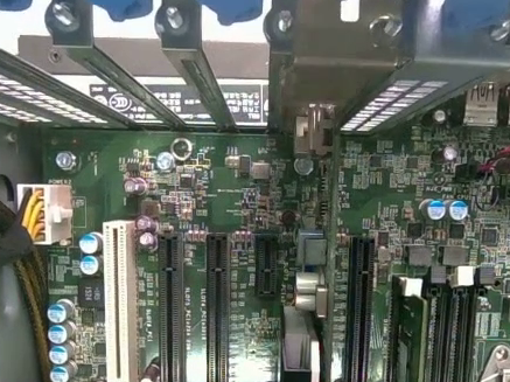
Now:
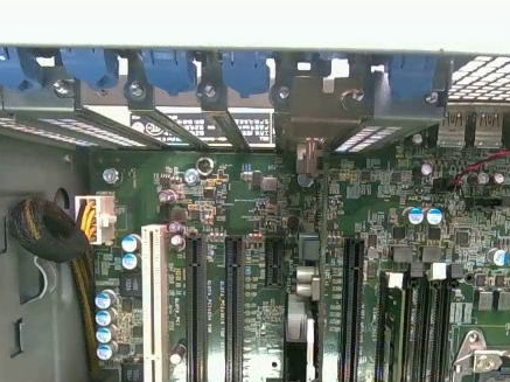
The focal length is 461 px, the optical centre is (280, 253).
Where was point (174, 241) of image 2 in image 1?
[143, 240]
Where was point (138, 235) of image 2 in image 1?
[99, 233]
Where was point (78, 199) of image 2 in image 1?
[21, 188]
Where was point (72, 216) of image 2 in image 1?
[14, 210]
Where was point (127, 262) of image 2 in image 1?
[86, 266]
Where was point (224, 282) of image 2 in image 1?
[206, 289]
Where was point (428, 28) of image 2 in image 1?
out of view
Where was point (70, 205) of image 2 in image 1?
[14, 196]
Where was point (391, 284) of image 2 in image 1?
[408, 292]
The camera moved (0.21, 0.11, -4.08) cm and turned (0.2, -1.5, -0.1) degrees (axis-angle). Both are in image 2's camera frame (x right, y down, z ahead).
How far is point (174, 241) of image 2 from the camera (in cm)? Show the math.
In image 1: (143, 240)
Lens distortion: small
Without the rotation = (143, 240) rotated by (-0.2, 1.5, 0.1) degrees = (156, 241)
Shift in x = 156 - 174 = -18 px
Pixels from centre = 156 - 280 = -124 px
Depth = (focal length * move right - pixels from centre * move ahead) / shift = (461 * 0.21 - (-124) * (-4.08)) / (-18) = (96.81 - 505.92) / (-18) = -409.11 / (-18) = 22.7 cm
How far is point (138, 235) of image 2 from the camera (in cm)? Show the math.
In image 1: (99, 233)
Lens distortion: small
Without the rotation = (99, 233) rotated by (-0.2, 1.5, 0.1) degrees = (113, 234)
Shift in x = 113 - 138 = -25 px
Pixels from centre = 113 - 280 = -167 px
Depth = (focal length * move right - pixels from centre * move ahead) / shift = (461 * 0.21 - (-167) * (-4.08)) / (-25) = (96.81 - 681.36) / (-25) = -584.55 / (-25) = 23.4 cm
